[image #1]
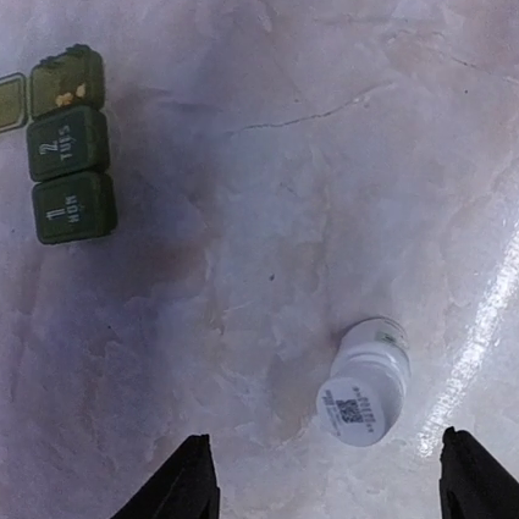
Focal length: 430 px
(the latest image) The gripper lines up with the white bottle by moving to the right.
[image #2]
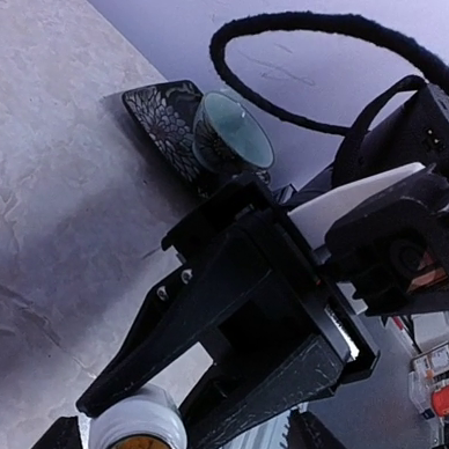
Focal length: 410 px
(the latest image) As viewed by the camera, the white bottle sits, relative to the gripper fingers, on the left.
